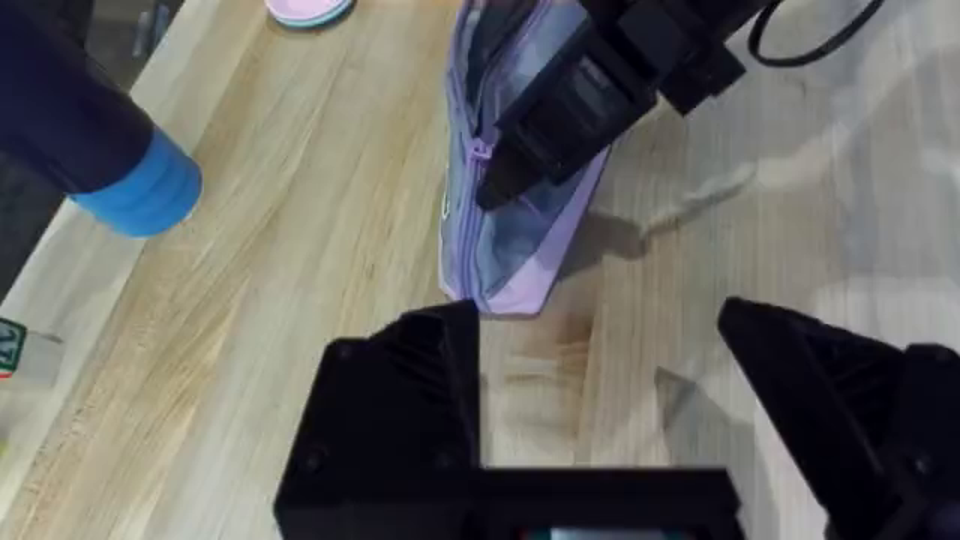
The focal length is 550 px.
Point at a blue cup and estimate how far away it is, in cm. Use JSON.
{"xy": [138, 177], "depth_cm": 35.7}
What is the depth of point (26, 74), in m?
0.28
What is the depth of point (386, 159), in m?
0.40
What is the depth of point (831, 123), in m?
0.37
